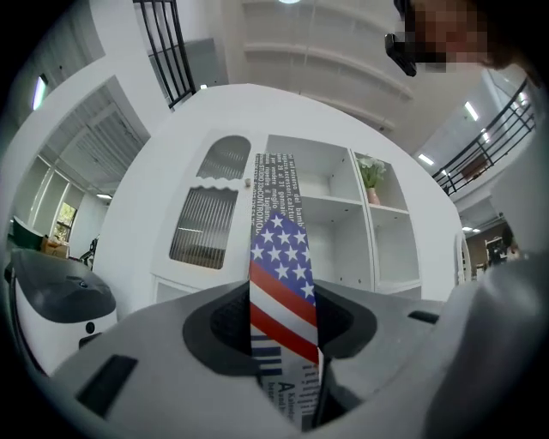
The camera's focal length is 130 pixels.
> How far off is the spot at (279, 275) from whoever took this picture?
3.5 inches from the camera.
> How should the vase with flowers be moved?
Keep it upright and grip it gently.
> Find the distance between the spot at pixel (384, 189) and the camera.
Estimated at 23.3 inches.
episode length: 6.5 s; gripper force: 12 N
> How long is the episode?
The episode is 6.5 s long.
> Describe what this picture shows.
A wide-angle view from a gripper shows it holding a flat item printed with text, stars and stripes, in front of a white cabinet with shelves and a vase of flowers.
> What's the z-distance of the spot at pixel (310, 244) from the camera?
Depth: 23.7 inches.
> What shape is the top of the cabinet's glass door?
Rounded, like an arch.
